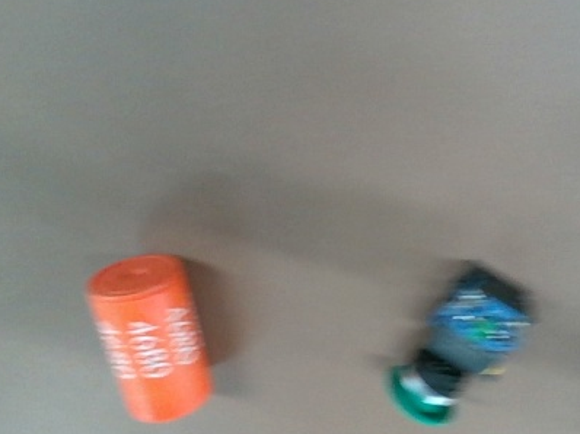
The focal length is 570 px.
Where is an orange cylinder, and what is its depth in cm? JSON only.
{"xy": [140, 299], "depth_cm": 27.4}
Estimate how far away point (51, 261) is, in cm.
32.0
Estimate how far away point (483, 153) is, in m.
0.25
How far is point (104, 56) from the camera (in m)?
0.26
